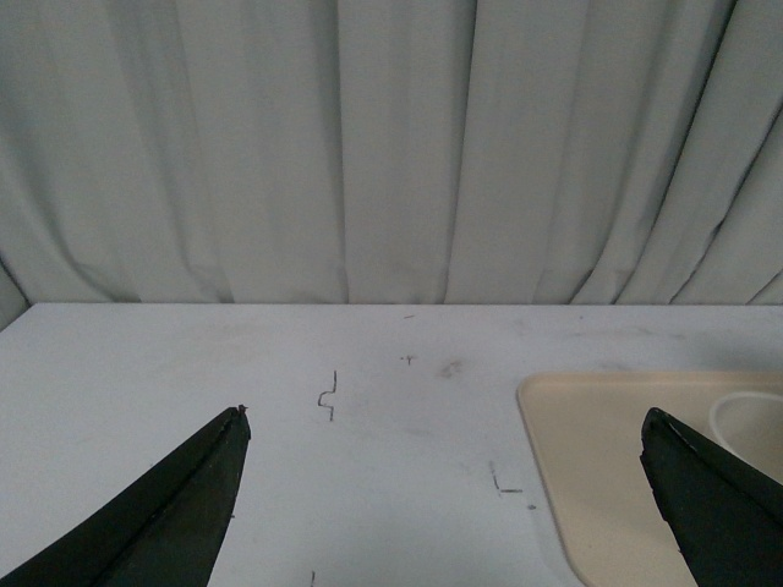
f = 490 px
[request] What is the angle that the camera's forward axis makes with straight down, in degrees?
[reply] About 60 deg
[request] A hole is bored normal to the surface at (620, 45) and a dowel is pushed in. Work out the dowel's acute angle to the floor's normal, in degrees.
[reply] About 84 deg
